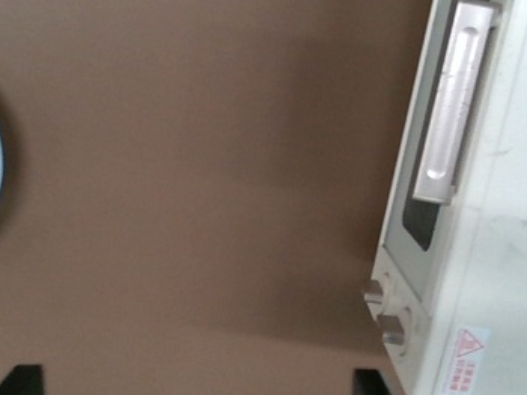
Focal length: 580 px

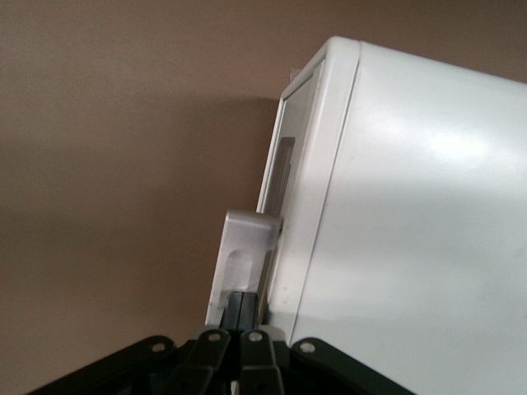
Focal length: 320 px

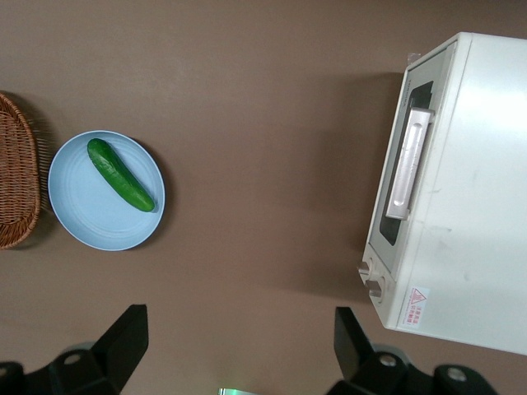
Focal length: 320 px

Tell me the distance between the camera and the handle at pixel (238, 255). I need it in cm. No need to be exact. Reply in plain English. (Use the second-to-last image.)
It's roughly 15 centimeters from the lens.
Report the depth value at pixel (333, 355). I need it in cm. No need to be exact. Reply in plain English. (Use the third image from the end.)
Roughly 63 centimeters.
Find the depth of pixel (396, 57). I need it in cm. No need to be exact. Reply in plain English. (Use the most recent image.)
Roughly 53 centimeters from the viewpoint.
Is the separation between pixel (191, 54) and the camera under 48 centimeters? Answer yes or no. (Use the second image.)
Yes.
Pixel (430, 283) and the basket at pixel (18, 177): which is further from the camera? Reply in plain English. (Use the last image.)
The basket at pixel (18, 177).
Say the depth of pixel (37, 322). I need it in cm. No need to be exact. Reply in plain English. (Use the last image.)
It's roughly 68 centimeters from the lens.
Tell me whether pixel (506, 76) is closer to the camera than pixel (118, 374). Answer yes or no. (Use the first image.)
Yes.
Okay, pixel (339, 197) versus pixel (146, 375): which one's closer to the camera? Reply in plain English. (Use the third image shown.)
Going with pixel (339, 197).
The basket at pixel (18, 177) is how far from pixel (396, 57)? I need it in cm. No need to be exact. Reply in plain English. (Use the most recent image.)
Approximately 73 centimeters.
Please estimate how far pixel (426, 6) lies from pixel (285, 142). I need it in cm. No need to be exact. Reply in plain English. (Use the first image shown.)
Just about 18 centimeters.
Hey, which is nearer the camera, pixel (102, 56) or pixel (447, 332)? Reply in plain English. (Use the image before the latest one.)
Closer: pixel (447, 332)
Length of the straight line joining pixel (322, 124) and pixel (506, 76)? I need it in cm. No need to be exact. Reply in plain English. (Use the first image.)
That's roughly 23 centimeters.
